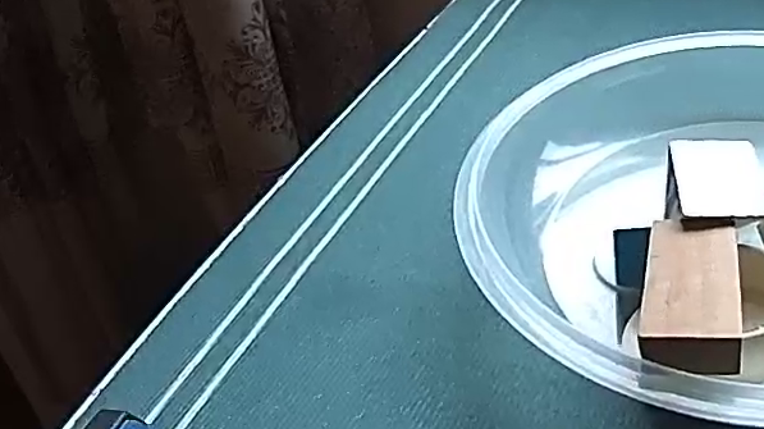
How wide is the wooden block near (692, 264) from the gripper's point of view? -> 3 cm.
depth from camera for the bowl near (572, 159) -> 33 cm.
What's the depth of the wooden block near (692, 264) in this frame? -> 22 cm.
